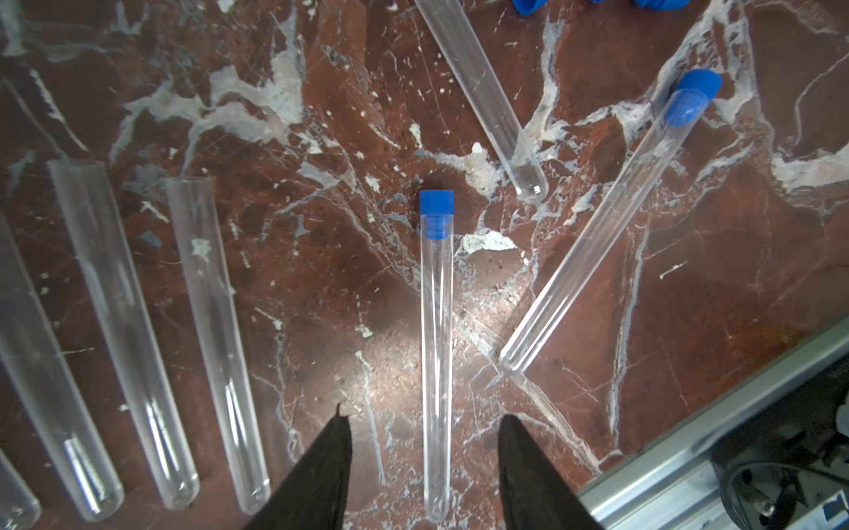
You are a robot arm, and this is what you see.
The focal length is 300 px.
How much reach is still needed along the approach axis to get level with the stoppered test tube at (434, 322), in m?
0.061 m.
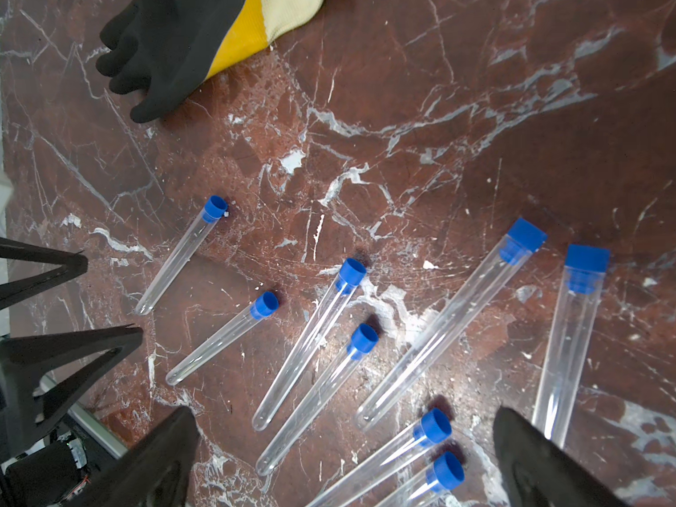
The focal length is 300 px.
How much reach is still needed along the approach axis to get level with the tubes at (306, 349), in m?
0.107 m.
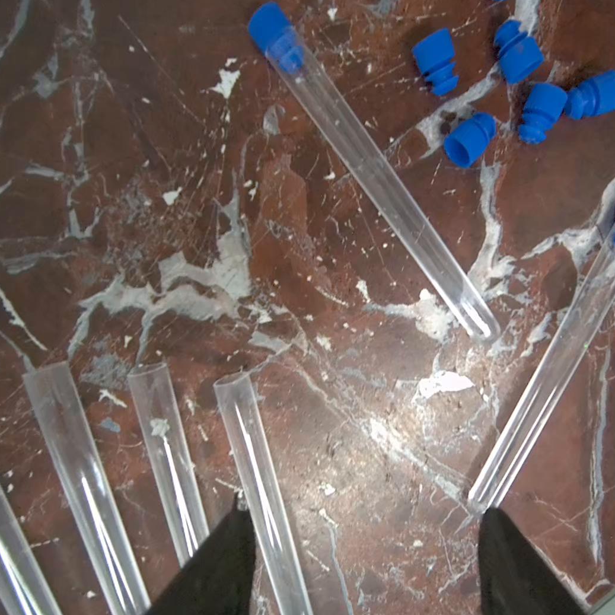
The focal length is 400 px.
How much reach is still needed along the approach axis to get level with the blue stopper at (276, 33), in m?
0.120 m.
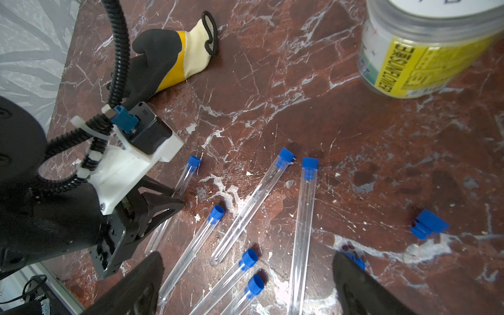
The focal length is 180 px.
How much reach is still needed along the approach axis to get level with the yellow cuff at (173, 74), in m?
0.246 m.
